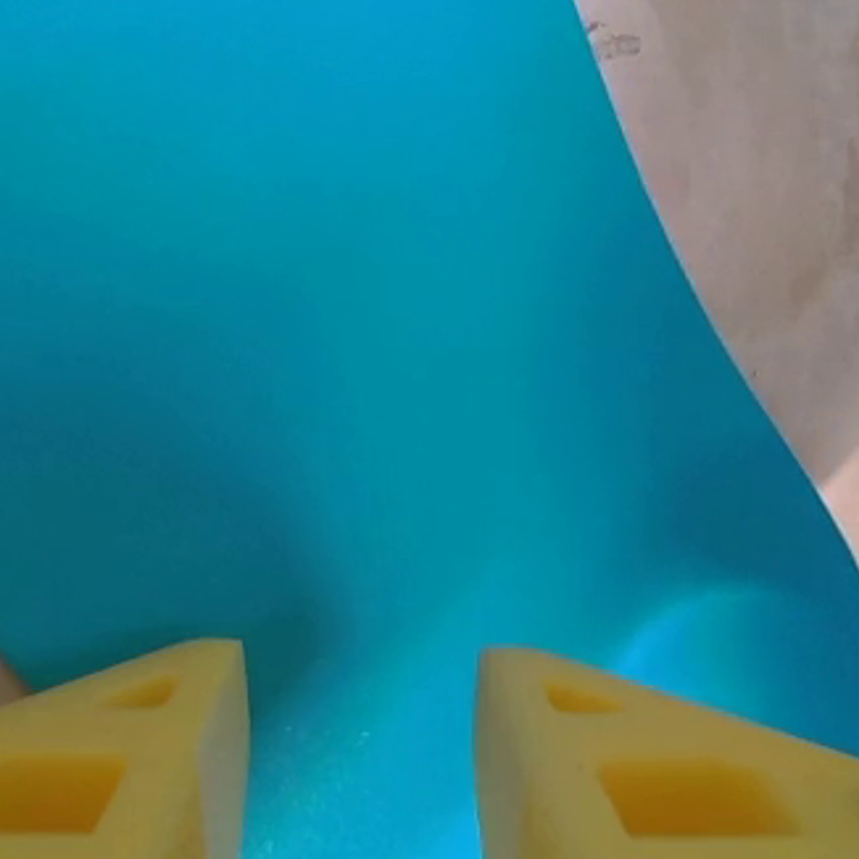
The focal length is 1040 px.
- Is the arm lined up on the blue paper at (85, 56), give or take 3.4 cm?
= no
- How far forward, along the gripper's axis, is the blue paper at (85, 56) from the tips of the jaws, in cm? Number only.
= 1.7
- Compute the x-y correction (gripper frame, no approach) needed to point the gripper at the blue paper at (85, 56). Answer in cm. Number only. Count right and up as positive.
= -2.3, 5.3
